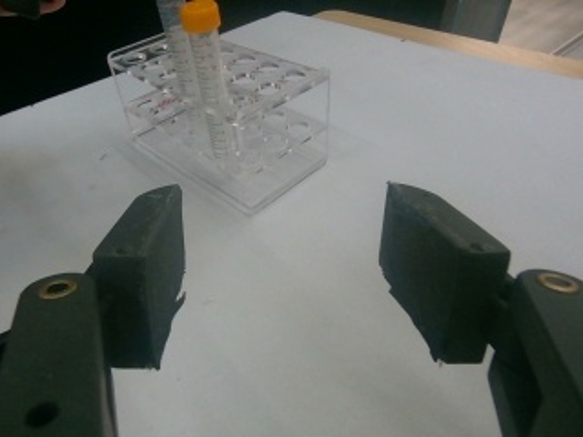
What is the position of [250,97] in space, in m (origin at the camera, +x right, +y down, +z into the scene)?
(-0.025, -0.074, 0.240)

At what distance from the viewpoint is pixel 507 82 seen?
389 millimetres

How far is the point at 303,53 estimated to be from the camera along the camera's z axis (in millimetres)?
463

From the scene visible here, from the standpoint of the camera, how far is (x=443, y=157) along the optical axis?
307mm

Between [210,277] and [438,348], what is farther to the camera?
[210,277]

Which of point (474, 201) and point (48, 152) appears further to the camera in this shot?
point (48, 152)

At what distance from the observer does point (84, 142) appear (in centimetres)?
33.8

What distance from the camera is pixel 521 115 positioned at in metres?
0.346

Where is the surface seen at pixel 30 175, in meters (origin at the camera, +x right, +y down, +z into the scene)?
(-0.215, -0.035, 0.305)

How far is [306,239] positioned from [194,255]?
0.071 m

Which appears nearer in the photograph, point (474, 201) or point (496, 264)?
point (496, 264)

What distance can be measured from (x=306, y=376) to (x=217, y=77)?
170 mm

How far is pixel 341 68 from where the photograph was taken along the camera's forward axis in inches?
16.86

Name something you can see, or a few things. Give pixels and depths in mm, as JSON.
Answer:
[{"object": "capped tube", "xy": [201, 55], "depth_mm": 219}]

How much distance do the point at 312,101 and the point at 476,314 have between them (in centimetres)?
32.5

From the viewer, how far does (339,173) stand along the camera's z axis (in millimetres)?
296

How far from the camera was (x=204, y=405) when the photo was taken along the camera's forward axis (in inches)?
6.94

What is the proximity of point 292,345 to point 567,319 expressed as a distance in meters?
0.147
